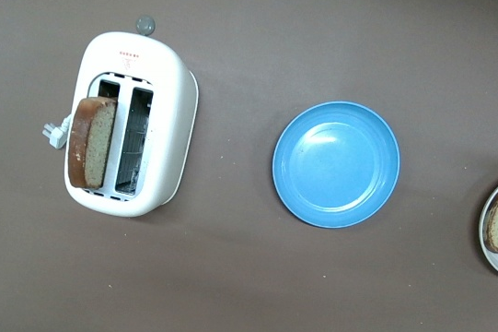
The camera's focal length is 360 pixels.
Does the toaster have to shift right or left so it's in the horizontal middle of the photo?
Right
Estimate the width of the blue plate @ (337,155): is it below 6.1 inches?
No
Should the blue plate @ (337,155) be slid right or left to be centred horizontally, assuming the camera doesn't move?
Left
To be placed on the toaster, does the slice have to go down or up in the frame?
Up
